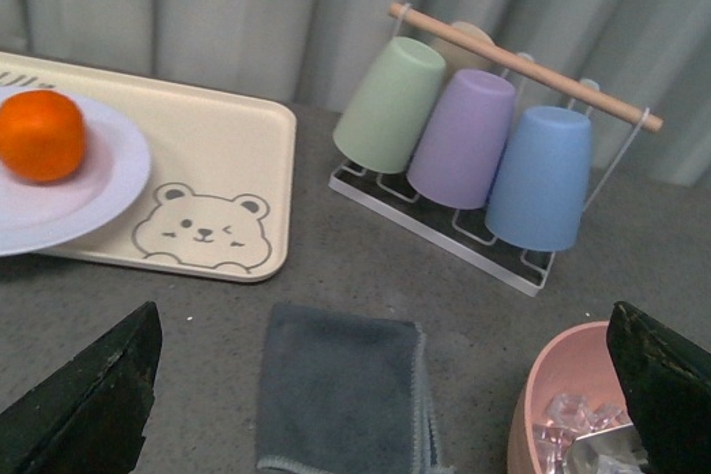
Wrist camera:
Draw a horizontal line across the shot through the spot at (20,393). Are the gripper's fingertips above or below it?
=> above
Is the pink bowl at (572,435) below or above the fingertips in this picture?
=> below
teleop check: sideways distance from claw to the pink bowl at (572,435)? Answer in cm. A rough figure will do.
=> 15 right
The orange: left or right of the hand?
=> left
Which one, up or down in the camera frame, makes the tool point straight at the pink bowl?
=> down
